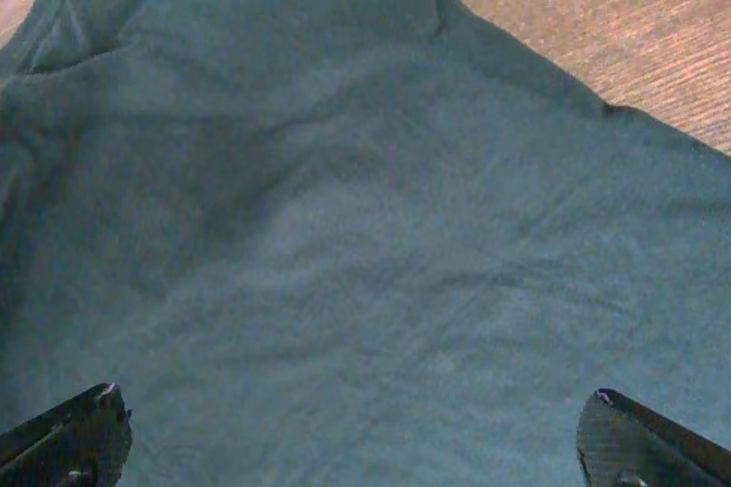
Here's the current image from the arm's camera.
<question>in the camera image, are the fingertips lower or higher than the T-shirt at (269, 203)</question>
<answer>Lower</answer>
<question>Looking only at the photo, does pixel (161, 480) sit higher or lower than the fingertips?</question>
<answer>Lower</answer>
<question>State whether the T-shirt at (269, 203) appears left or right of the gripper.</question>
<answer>Left!</answer>
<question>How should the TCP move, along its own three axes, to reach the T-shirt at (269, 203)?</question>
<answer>Left: 5.1 cm, down: 3.2 cm, forward: 19.7 cm</answer>
